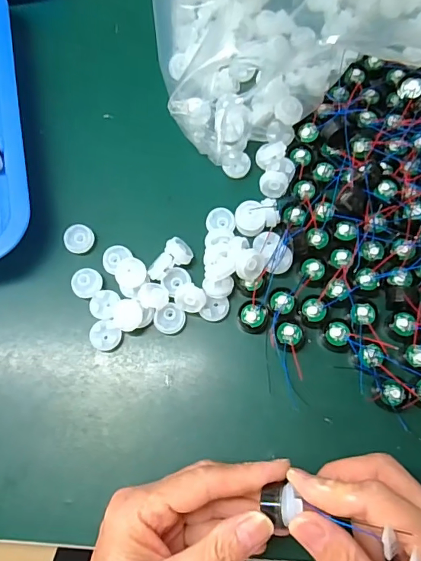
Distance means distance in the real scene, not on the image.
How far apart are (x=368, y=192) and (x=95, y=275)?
19.9cm

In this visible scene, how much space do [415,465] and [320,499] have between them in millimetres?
97

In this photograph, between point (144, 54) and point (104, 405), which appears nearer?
point (104, 405)

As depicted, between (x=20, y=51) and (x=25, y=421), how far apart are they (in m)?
0.310

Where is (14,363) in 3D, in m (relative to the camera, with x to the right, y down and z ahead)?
(-0.135, 0.057, 0.309)

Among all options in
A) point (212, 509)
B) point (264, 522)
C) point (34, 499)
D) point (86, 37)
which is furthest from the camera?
point (86, 37)

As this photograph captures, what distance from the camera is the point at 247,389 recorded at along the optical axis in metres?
0.294

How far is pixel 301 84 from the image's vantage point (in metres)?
0.348

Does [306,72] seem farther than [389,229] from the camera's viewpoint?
Yes

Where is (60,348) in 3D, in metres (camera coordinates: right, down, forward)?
(-0.104, 0.047, 0.310)

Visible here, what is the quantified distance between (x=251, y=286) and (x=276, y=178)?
8.3cm

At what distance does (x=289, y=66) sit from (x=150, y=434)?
0.973 feet

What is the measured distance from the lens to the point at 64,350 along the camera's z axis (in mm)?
309

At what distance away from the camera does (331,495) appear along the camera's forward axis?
0.692ft

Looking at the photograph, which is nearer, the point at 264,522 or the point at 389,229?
the point at 264,522

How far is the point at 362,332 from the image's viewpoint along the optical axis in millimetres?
294

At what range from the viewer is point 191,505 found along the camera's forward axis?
0.734 feet

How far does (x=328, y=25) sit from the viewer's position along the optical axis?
377 mm

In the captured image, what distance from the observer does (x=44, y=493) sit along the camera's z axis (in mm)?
279

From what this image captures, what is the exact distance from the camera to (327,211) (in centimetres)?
32.0

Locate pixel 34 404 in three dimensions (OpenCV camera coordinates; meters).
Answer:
(-0.116, 0.082, 0.296)

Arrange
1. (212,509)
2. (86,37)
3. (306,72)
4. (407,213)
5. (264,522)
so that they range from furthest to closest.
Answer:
1. (86,37)
2. (306,72)
3. (407,213)
4. (212,509)
5. (264,522)

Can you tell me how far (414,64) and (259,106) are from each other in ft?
0.438
